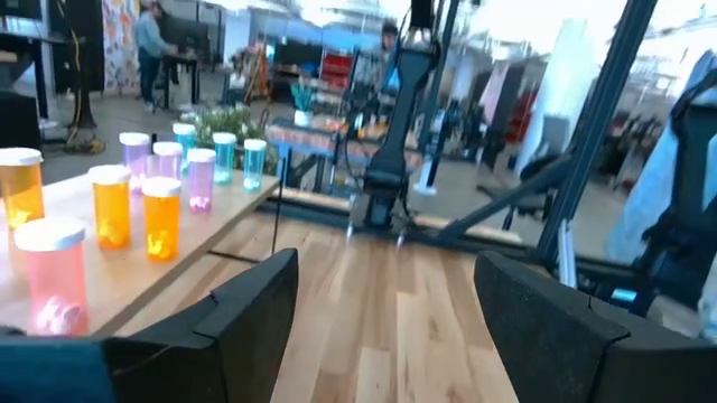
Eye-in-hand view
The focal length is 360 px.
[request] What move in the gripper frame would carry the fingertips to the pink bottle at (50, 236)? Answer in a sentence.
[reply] Shift 0.164 meters to the left, 0.020 meters down and 0.065 meters forward.
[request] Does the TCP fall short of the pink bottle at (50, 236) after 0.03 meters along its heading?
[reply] Yes.
